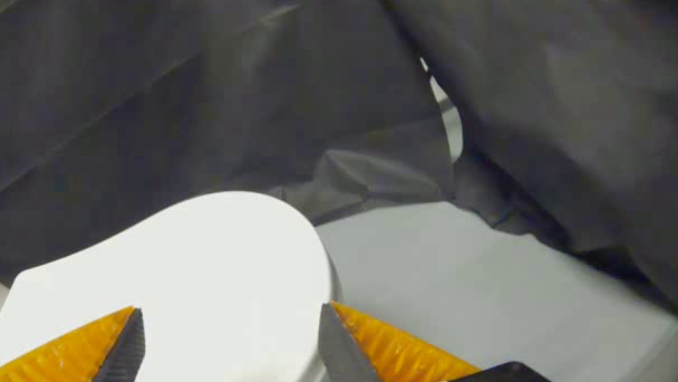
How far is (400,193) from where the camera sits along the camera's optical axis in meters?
1.07

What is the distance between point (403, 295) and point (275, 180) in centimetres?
53.0

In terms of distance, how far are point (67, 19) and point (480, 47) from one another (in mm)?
873

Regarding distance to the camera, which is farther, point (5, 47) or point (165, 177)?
point (165, 177)

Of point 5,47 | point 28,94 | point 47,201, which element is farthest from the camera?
point 47,201

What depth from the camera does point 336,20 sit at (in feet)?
2.53

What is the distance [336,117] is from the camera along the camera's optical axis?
3.103 feet

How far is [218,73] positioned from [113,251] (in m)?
0.61

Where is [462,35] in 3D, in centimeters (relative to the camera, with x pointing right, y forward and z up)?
(26.4, 61.1, 33.0)

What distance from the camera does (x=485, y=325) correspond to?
60.5 cm

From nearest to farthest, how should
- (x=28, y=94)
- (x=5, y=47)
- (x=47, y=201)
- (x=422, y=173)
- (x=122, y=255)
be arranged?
(x=122, y=255) → (x=5, y=47) → (x=28, y=94) → (x=47, y=201) → (x=422, y=173)

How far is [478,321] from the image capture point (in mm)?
621

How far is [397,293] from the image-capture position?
0.77 m

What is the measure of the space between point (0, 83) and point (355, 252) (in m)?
1.02

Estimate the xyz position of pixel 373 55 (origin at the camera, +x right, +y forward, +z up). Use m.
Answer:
(0.101, 0.825, 0.372)

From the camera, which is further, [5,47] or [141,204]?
[141,204]

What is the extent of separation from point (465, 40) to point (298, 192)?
2.265 feet

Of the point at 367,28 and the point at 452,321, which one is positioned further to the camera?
the point at 367,28

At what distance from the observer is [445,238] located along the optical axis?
86.5cm

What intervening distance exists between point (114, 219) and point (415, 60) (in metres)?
0.97

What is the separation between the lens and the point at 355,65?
845mm

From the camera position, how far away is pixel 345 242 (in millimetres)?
981

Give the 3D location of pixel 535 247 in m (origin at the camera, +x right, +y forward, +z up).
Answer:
(0.463, 0.717, -0.148)
